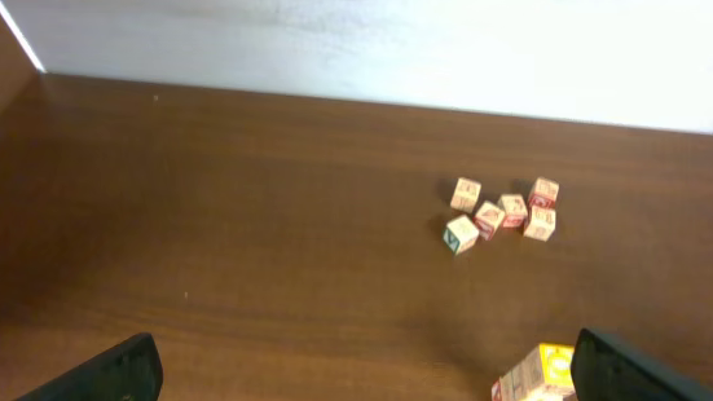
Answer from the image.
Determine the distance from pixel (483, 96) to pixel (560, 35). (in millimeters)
140
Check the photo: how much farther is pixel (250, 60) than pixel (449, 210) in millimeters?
96
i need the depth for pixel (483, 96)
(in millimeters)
679
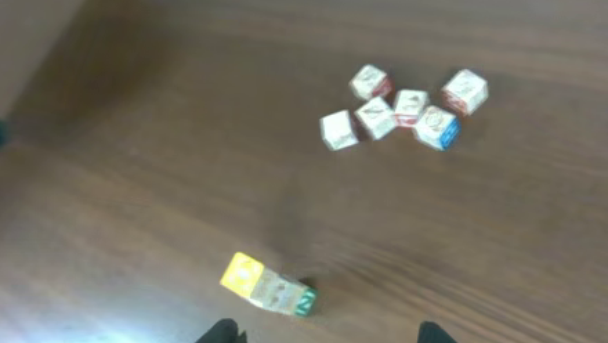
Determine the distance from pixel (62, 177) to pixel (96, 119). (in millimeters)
107
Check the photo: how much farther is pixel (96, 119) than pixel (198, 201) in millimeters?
168
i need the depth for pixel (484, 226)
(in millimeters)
427
